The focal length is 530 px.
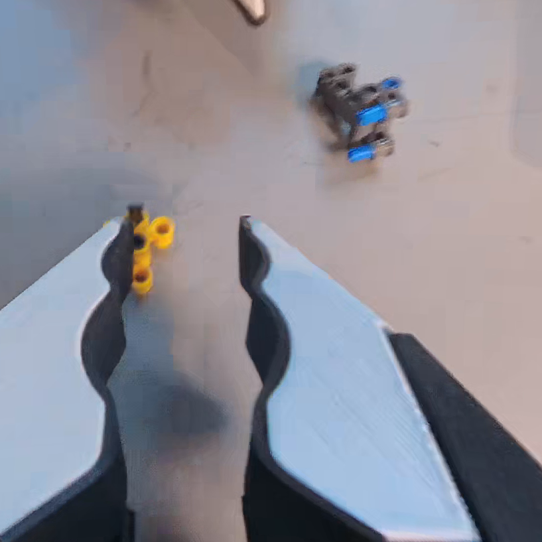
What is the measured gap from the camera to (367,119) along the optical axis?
182 mm

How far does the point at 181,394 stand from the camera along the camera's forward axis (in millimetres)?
161

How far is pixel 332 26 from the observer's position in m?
0.225

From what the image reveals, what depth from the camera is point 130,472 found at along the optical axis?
0.150 metres

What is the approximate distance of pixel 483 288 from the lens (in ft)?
0.638

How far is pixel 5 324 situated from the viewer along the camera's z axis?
8.9 centimetres

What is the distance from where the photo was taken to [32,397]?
0.251ft

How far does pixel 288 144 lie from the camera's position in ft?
0.660
